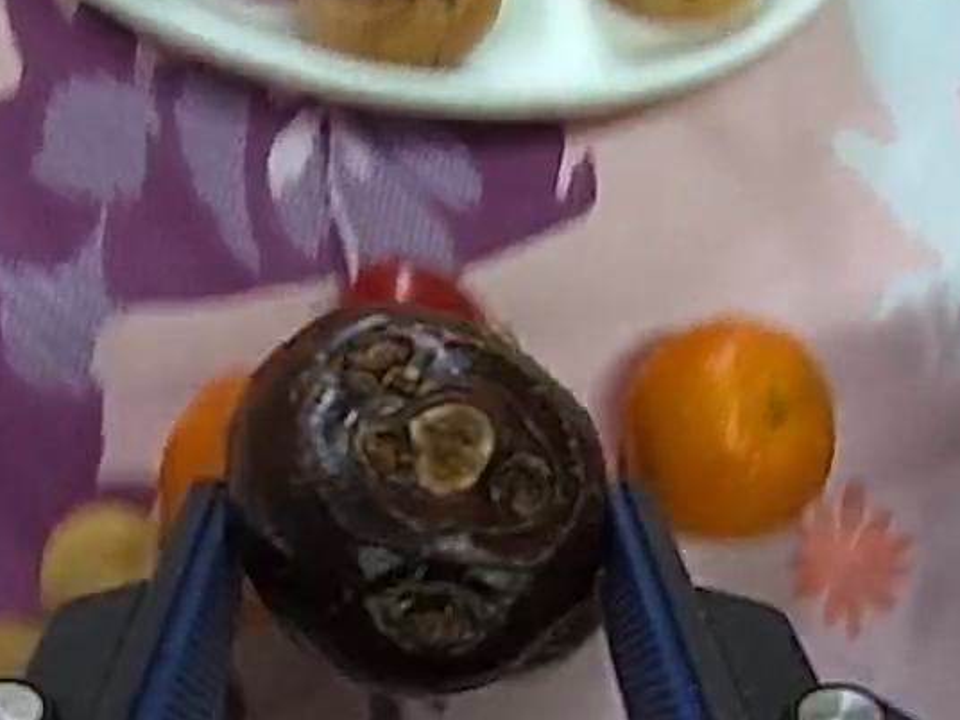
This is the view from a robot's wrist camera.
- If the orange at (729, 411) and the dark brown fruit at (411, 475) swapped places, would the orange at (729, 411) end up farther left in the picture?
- yes
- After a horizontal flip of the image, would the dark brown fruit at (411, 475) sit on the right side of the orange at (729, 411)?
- yes
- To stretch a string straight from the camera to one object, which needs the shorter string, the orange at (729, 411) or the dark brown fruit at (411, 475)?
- the dark brown fruit
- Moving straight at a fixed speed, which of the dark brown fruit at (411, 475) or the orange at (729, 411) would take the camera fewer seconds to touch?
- the dark brown fruit
